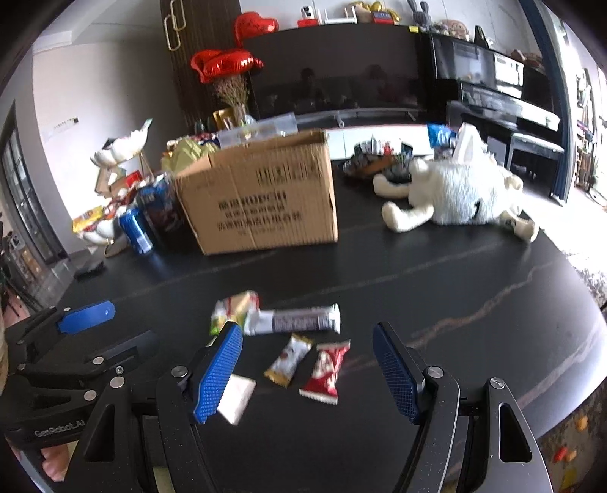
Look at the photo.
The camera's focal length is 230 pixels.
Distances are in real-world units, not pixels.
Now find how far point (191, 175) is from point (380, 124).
Roughly 132.9 centimeters in a straight line.
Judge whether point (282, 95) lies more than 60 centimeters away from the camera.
yes
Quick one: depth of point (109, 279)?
Roughly 40.1 centimeters from the viewpoint.
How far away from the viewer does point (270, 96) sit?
133.0 centimeters, roughly.
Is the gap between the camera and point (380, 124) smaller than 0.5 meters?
no
